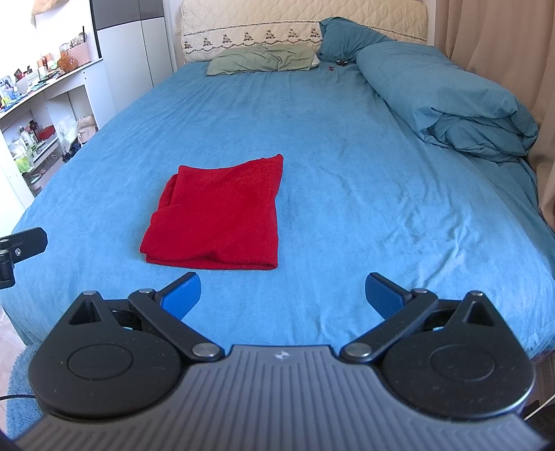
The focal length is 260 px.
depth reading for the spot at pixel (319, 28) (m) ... 1.3
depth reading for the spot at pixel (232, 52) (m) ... 1.4
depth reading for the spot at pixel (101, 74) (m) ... 0.9
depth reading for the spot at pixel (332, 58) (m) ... 1.3
